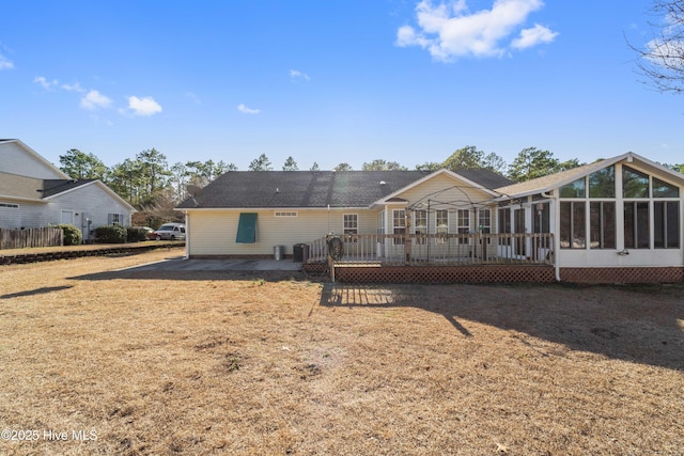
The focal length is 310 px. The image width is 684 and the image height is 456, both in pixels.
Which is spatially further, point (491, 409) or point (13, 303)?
point (13, 303)

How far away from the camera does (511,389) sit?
3.29 metres

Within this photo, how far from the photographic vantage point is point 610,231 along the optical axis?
941 centimetres

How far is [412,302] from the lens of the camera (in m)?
7.19

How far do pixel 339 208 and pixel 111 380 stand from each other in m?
12.0

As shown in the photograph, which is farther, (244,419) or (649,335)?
(649,335)

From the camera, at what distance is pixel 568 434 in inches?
101

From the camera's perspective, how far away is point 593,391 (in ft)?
10.7

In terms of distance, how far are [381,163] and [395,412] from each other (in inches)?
2094

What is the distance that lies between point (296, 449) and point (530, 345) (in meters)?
3.85

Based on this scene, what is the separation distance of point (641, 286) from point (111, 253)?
2381cm

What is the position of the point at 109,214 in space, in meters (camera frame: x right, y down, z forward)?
(-19.46, -1.16, 25.72)

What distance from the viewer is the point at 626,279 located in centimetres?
944

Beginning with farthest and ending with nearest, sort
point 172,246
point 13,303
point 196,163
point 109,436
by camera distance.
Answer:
point 196,163, point 172,246, point 13,303, point 109,436

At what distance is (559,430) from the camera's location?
2609mm

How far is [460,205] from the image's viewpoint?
12969 millimetres

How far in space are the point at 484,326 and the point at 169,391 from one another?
489cm

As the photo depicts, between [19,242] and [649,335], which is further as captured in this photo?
[19,242]

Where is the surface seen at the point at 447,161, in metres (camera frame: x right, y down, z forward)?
(14.56, -9.17, 42.50)

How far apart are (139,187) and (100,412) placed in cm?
5832

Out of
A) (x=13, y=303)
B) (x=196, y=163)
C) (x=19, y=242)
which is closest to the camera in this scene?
(x=13, y=303)

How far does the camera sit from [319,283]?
9.53 metres

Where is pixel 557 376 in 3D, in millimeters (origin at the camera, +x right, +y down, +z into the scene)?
(2520, 1739, 3596)
